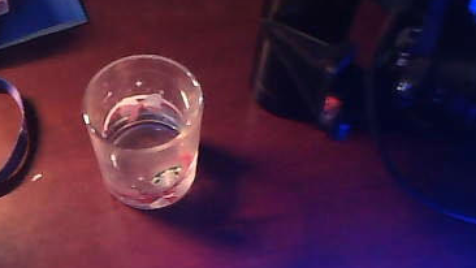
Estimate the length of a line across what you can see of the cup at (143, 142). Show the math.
True span ≈ 11.2 cm
Edges: (143, 55), (143, 208)
Span in the image = 208 - 55 = 153 px
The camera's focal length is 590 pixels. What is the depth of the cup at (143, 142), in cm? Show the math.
Depth = focal length * true span / span in the image = 590 * 11.2 / 153 = 43.2 cm
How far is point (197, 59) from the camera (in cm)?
51.4
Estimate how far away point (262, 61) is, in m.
0.45
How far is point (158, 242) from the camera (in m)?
0.43
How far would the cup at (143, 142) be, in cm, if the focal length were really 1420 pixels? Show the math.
Depth = focal length * true span / span in the image = 1420 * 11.2 / 153 = 103.9 cm
